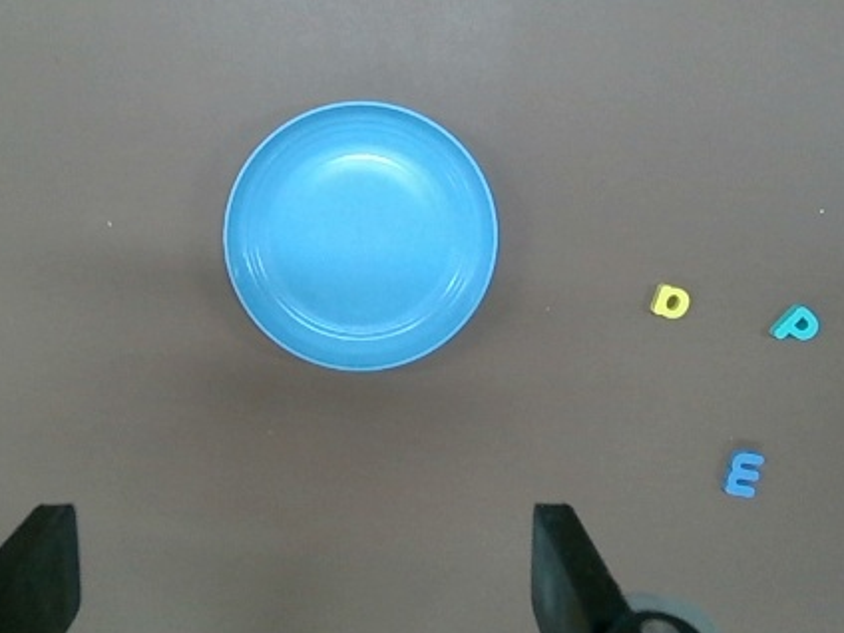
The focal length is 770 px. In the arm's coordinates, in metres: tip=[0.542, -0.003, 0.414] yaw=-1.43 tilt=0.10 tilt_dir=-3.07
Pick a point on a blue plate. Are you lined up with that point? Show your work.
Blue plate: at (361, 211)
Spot straight below the gripper: (346, 212)
Offset right in the picture ~ 0.011 m
Offset up in the picture ~ 0.000 m
Picture right, in the arm's axes = (cos(yaw), sin(yaw)) = (cos(-1.43), sin(-1.43)) = (0.140, -0.990)
Picture up, in the arm's axes = (-sin(yaw), cos(yaw)) = (0.990, 0.140)
Move = offset right * picture right + offset up * picture up = 0.011 * (0.140, -0.990) + 0.000 * (0.990, 0.140) = (0.002, -0.011) m
New position = tip + move = (0.542, -0.003) + (0.002, -0.011) = (0.544, -0.014) m
Length of the move = sqrt(0.002**2 + (-0.011)**2) = 0.011 m
Lined up (within 0.02 m)? 0.011 < 0.02, so yes
